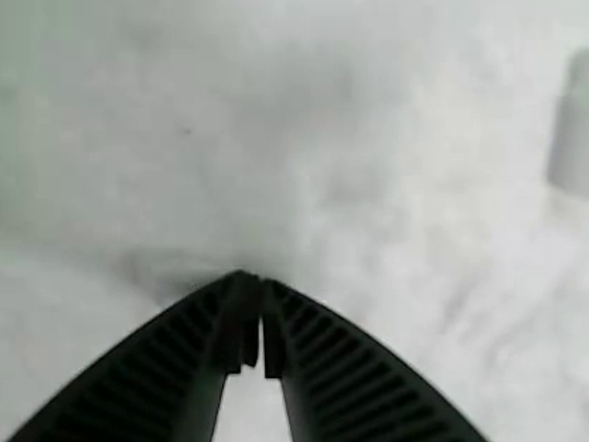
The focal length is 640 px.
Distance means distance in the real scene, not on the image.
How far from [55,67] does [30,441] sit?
92 mm

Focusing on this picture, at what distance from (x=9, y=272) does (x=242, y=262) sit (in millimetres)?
64

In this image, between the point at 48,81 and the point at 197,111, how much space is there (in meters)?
0.04

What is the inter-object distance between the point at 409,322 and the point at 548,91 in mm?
72

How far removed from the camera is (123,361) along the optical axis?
10.5 centimetres

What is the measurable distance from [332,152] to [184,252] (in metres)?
0.05

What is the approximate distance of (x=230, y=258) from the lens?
0.570 feet

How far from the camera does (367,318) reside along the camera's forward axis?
181 millimetres

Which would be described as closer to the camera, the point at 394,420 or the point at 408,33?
the point at 394,420

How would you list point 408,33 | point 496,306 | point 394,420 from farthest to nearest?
1. point 496,306
2. point 408,33
3. point 394,420

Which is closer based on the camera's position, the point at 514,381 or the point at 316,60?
the point at 316,60

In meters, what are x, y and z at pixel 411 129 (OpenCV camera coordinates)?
(0.028, -0.022, 0.155)

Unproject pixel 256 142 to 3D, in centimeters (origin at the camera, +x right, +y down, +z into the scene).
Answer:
(-0.9, -1.9, 15.7)

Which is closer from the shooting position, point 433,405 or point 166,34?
point 433,405

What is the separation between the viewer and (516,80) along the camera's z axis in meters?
0.15

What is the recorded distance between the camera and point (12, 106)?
0.502ft

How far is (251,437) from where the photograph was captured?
7.86 inches

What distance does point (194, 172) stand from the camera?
6.34 inches

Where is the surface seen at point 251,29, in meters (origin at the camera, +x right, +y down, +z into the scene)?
(-0.010, -0.044, 0.144)

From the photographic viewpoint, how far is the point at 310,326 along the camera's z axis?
0.383 feet

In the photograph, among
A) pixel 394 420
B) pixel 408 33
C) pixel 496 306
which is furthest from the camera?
pixel 496 306

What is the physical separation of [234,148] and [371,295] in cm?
5.6

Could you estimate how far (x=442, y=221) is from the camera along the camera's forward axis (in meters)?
0.17
